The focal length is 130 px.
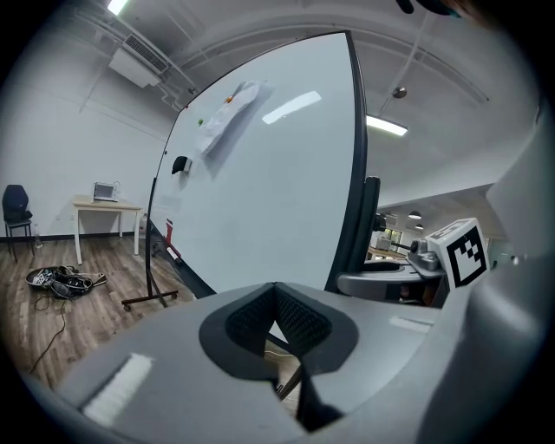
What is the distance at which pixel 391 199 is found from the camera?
3.35 meters

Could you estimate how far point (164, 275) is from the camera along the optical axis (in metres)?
1.28

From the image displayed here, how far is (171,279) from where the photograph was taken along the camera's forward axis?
4.145 ft

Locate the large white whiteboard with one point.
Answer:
(260, 199)

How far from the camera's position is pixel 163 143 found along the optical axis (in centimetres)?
205.0
